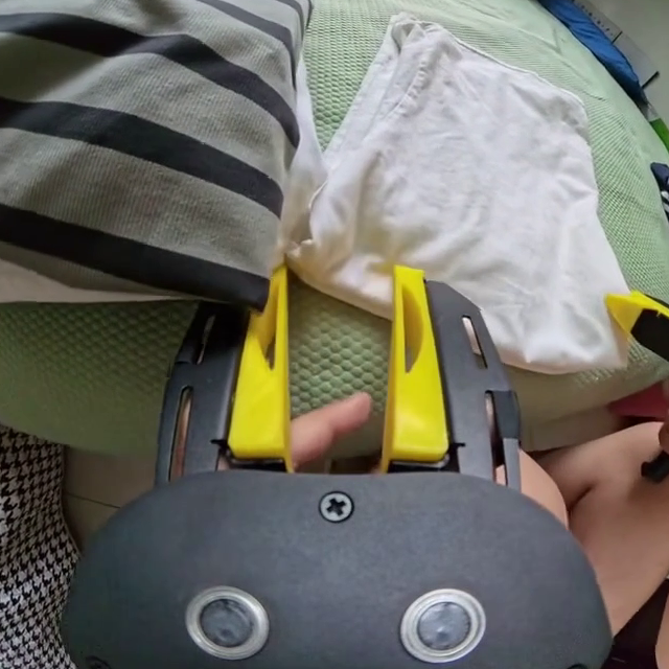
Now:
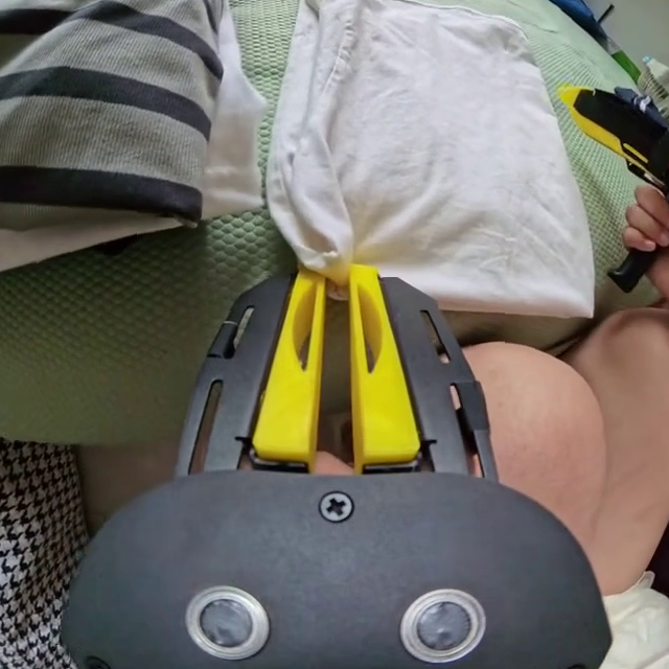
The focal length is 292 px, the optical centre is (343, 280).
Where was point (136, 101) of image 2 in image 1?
[216, 176]
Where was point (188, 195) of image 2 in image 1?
[261, 286]
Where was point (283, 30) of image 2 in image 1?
[349, 73]
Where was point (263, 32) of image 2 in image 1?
[329, 72]
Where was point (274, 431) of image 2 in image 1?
moved
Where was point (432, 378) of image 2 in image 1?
moved
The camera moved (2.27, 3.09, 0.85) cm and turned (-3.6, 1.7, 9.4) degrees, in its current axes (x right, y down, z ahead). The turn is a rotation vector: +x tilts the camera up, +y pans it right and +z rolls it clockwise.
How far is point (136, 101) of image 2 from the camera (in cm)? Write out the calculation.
Match in image 1: (216, 176)
Lens distortion: too large to triangulate
Depth ≈ 7.6 cm
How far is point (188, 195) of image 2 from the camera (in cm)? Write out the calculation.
Match in image 1: (261, 286)
Lens distortion: too large to triangulate
Depth ≈ 9.2 cm
